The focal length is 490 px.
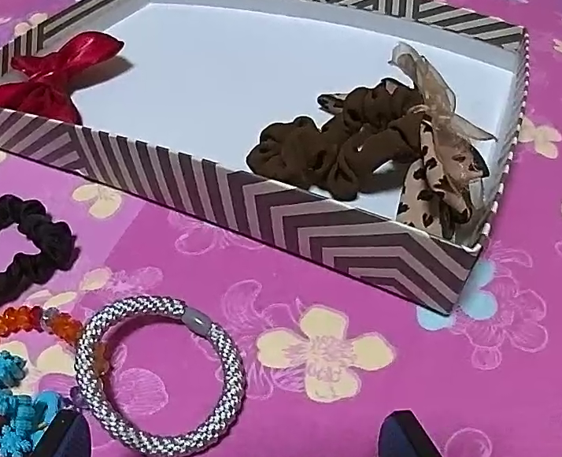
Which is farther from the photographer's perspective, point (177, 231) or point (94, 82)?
point (94, 82)

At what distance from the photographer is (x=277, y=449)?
0.14m

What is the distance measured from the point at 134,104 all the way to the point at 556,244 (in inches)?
9.56

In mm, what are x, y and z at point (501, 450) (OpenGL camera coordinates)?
(75, -69, -135)

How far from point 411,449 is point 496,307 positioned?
0.10 meters

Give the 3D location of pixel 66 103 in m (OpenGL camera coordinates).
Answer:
(-0.124, 0.078, -0.263)

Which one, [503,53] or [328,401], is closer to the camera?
[328,401]

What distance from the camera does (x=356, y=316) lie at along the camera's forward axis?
17.4 cm

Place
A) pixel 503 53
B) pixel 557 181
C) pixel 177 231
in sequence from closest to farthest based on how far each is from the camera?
pixel 177 231, pixel 557 181, pixel 503 53

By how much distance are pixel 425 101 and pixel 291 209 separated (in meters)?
0.09

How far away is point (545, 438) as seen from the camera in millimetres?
137

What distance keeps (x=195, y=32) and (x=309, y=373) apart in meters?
0.29

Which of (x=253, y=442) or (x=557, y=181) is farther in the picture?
(x=557, y=181)

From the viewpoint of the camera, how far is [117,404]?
15.1 centimetres

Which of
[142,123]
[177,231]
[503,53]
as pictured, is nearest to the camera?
[177,231]

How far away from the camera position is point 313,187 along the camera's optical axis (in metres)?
0.22

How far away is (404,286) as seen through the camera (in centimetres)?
17.2

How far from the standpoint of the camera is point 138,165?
19.9 centimetres

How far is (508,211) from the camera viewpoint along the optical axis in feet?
0.69

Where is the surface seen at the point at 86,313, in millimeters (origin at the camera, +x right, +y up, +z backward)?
(-76, -33, -177)

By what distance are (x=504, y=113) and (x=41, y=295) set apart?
264mm

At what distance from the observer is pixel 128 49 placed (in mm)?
339

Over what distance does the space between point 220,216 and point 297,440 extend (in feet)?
0.31
